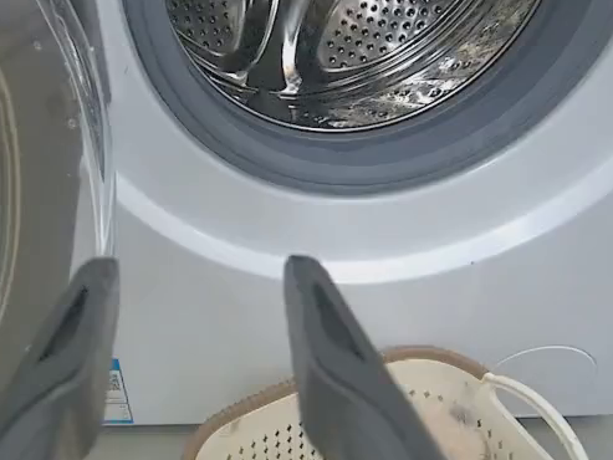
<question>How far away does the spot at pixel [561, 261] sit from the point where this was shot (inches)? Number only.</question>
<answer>22.4</answer>
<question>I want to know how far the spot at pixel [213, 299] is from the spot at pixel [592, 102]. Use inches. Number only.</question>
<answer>13.8</answer>
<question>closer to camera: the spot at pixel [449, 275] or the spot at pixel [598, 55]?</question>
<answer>spot at pixel [598, 55]</answer>
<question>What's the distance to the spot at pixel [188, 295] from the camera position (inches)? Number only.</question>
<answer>21.9</answer>
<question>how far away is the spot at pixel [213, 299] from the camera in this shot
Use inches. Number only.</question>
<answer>22.2</answer>
